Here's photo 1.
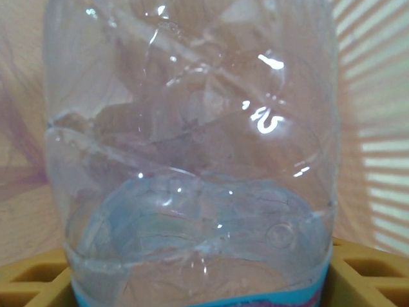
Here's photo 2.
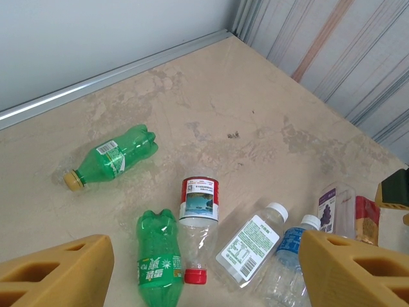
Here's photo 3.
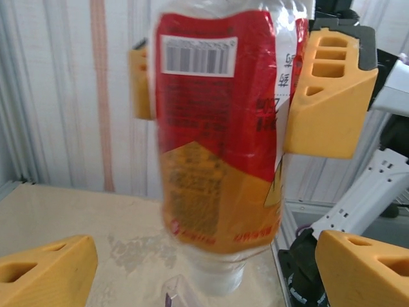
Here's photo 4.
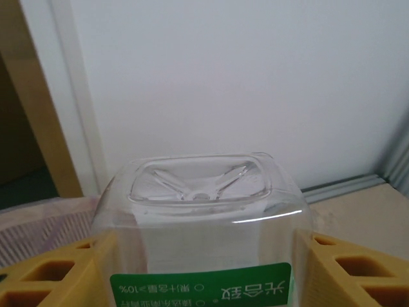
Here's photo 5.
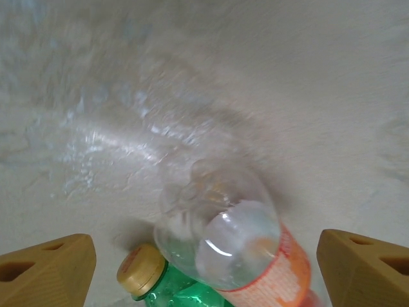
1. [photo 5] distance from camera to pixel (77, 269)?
8.3 cm
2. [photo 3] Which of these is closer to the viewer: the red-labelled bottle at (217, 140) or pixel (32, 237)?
the red-labelled bottle at (217, 140)
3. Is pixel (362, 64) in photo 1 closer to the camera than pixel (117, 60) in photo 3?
yes
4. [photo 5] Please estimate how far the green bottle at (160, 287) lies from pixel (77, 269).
9.2 cm
